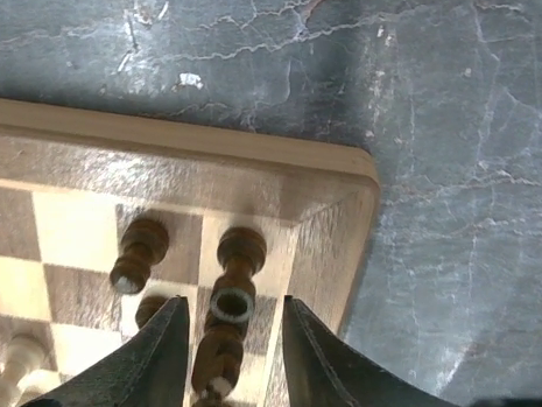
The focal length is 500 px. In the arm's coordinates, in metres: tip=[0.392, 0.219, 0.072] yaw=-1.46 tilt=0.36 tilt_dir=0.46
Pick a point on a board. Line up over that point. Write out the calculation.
Board: pixel (28, 179)
Where the gripper would land: (235, 303)
Error right in the picture ≈ -0.074 m
Error up in the picture ≈ 0.025 m
Picture right, in the arm's axes = (cos(yaw), sin(yaw)) = (cos(-1.46), sin(-1.46)) = (0.111, -0.994)
Picture up, in the arm's axes = (-sin(yaw), cos(yaw)) = (0.994, 0.111)
Move = error right * picture right + error up * picture up = -0.074 * (0.111, -0.994) + 0.025 * (0.994, 0.111) = (0.017, 0.076) m
Goal = tip + move = (0.392, 0.219) + (0.017, 0.076) = (0.409, 0.295) m
Length of the move = sqrt(0.017^2 + 0.076^2) = 0.078 m
Lined up already (within 0.02 m)? 0.078 >= 0.02, so no
